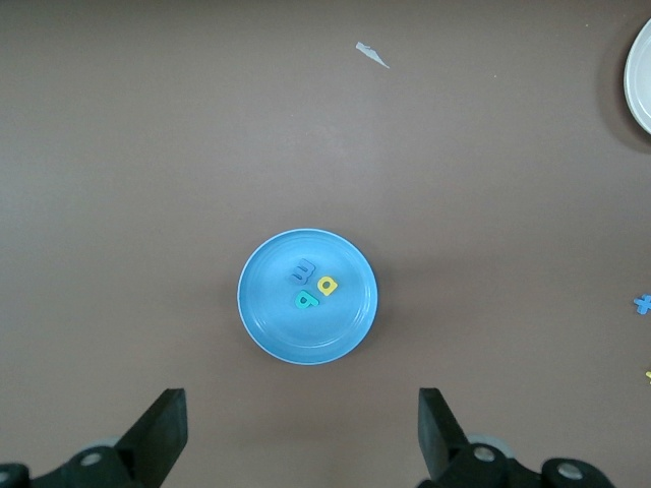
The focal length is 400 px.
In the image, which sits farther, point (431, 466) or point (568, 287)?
point (568, 287)

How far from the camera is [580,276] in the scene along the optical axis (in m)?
0.57

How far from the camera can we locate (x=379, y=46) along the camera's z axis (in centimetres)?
53.7

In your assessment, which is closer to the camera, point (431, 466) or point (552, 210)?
point (431, 466)

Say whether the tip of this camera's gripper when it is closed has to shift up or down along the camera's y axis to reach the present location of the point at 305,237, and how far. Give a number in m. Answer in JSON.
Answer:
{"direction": "up", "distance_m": 0.078}

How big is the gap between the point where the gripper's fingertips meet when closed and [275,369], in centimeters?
45.1

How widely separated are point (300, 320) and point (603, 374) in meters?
0.47

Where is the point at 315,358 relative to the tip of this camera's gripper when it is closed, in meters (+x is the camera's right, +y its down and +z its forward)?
(-0.008, 0.097, 0.407)

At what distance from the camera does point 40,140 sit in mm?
552

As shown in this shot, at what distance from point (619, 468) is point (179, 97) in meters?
0.87

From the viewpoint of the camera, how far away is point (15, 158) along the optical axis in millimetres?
556

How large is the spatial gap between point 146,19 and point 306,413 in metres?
0.61

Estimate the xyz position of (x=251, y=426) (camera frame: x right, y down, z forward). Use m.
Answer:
(-0.118, 0.274, 0.604)

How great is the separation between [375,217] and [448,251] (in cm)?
11.7

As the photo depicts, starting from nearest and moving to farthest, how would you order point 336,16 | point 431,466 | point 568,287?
point 431,466
point 336,16
point 568,287

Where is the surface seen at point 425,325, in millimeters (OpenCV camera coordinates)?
(144, 115, 584)

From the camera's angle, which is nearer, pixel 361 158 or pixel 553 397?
pixel 361 158

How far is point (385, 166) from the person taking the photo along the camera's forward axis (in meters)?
0.56

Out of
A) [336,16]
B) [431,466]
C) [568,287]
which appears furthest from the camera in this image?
[568,287]

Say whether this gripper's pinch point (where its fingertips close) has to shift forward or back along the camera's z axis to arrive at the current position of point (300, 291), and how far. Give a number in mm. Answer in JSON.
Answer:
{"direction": "forward", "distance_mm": 407}

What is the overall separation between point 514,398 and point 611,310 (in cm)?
19.5

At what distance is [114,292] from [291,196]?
298mm

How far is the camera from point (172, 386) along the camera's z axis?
59.7cm

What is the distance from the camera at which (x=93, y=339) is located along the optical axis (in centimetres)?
58.8

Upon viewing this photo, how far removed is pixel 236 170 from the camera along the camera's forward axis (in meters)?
0.56

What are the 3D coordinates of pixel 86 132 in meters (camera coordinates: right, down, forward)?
(-0.341, -0.163, 0.551)

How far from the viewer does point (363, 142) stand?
0.55 meters
